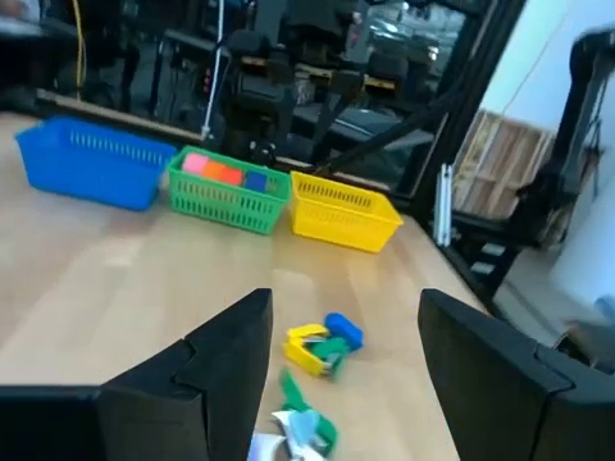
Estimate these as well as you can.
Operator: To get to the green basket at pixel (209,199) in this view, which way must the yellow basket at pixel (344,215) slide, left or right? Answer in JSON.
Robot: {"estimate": "left"}
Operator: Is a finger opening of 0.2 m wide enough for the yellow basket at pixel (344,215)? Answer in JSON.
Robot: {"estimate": true}
